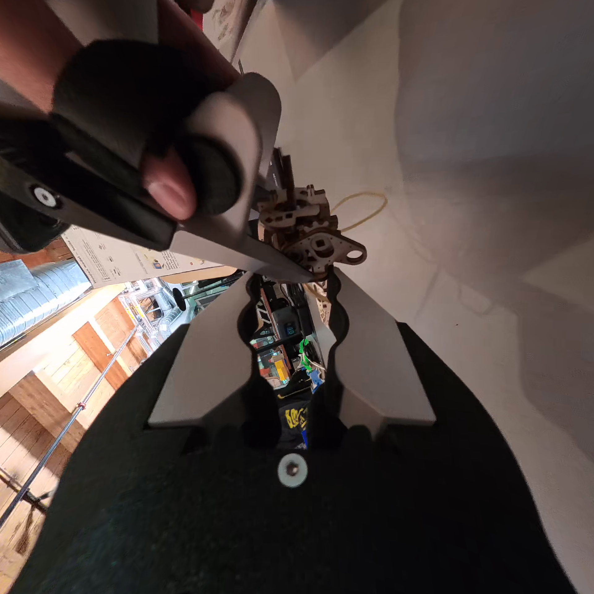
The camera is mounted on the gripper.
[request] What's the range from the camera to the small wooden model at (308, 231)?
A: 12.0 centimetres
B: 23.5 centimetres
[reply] A
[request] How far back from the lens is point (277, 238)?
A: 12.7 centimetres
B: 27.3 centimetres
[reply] A
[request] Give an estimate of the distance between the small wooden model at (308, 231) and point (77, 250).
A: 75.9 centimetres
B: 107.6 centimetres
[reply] A
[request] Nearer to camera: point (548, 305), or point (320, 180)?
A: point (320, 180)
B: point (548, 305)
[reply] B
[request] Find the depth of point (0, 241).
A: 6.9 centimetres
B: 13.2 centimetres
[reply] B
